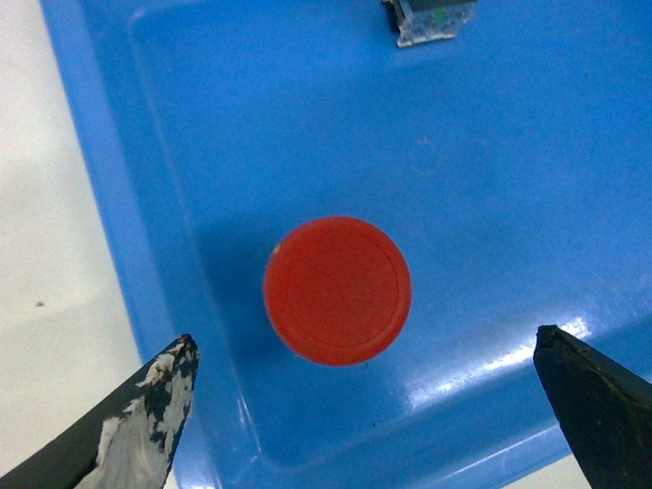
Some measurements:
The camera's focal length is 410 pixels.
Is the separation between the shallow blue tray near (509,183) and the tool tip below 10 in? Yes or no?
yes

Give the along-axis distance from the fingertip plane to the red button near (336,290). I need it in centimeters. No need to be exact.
1 cm

